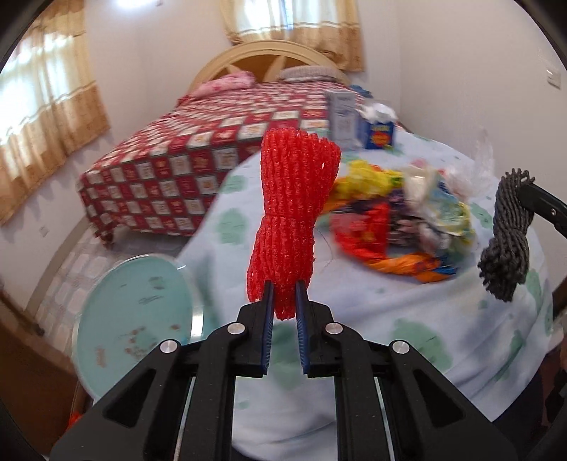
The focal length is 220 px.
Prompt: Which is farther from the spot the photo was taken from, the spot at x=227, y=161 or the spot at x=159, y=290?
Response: The spot at x=227, y=161

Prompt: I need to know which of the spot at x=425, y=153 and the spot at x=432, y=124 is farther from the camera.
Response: The spot at x=432, y=124

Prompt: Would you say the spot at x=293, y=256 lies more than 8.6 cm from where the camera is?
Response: Yes

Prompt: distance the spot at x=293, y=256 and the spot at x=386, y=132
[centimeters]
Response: Approx. 42.7 cm

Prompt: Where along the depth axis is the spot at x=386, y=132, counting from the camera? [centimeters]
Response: Approx. 40.3 cm

